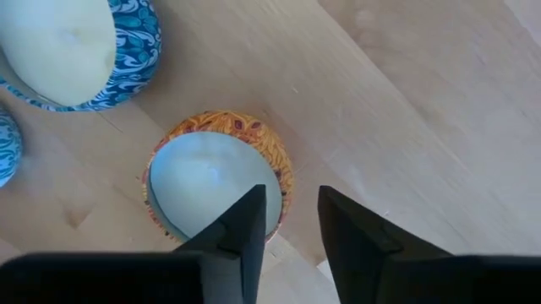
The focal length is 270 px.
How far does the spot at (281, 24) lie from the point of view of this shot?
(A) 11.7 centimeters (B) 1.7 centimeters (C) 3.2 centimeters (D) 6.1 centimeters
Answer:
A
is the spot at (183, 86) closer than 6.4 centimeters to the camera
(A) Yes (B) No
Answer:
B
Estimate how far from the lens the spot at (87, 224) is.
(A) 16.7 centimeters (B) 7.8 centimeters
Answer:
A
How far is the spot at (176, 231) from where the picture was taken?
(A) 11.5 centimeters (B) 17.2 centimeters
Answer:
A
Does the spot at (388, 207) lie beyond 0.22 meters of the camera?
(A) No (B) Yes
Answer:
A
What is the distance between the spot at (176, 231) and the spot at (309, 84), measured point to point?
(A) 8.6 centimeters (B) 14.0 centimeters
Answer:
A
